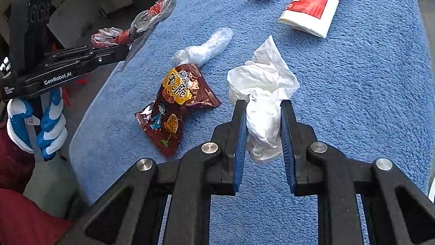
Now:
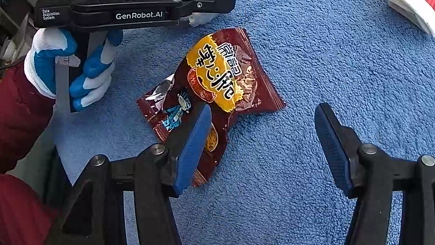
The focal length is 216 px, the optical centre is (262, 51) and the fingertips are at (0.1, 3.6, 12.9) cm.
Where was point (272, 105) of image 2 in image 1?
[210, 102]
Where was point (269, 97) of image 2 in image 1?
[209, 98]
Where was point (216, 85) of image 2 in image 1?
[175, 92]
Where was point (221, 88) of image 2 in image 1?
[178, 92]
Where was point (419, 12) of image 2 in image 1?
[304, 24]
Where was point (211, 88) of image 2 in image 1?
[173, 94]
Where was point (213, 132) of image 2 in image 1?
[174, 118]
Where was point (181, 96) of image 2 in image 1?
[160, 106]
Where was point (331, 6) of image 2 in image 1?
[252, 40]
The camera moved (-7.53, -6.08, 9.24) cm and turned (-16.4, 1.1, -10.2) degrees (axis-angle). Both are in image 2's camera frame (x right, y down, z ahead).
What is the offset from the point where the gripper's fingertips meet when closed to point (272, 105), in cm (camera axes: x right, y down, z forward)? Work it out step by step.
Same point in image 1: (210, 102)
Lens distortion: small
Without the rotation = (210, 102) rotated by (16.4, -1.1, 10.2) degrees = (204, 29)
Shift in y = 29 − 105 = -76 px
Pixels from centre = 29 − 51 = -22 px
Depth = (focal length × move down − pixels from centre × move ahead) ÷ shift = (216 × (-6.08) − (-22) × 9.24) ÷ (-76) = (-1313.28 − (-203.28)) ÷ (-76) = -1110 ÷ (-76) = 14.6 cm
Right of the camera = (x − centre x) × depth ÷ focal length = (272 − 262) × 14.6 ÷ 216 = 0.7 cm
Down from the camera = (y − centre y) × depth ÷ focal length = (105 − 51) × 14.6 ÷ 216 = 3.6 cm
From the fingertips = (right, down, depth) − fingertips = (0.7, 3.6, 14.6) − (0.1, 3.6, 12.9) = (0.6, 0.0, 1.7) cm
If I closed now, would that point be between the fingertips? no
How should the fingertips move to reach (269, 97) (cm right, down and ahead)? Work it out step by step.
Same point in image 1: (209, 98)
Lens distortion: small
Without the rotation = (209, 98) rotated by (16.4, -1.1, 10.2) degrees = (203, 25)
Shift in y = 25 − 97 = -72 px
Pixels from centre = 25 − 51 = -26 px
Depth = (focal length × move down − pixels from centre × move ahead) ÷ shift = (216 × (-6.08) − (-26) × 9.24) ÷ (-72) = (-1313.28 − (-240.24)) ÷ (-72) = -1073.04 ÷ (-72) = 14.9 cm
Right of the camera = (x − centre x) × depth ÷ focal length = (269 − 262) × 14.9 ÷ 216 = 0.5 cm
Down from the camera = (y − centre y) × depth ÷ focal length = (97 − 51) × 14.9 ÷ 216 = 3.2 cm
From the fingertips = (right, down, depth) − fingertips = (0.5, 3.2, 14.9) − (0.1, 3.6, 12.9) = (0.4, -0.4, 2.0) cm
If I closed now, would that point be between the fingertips? no
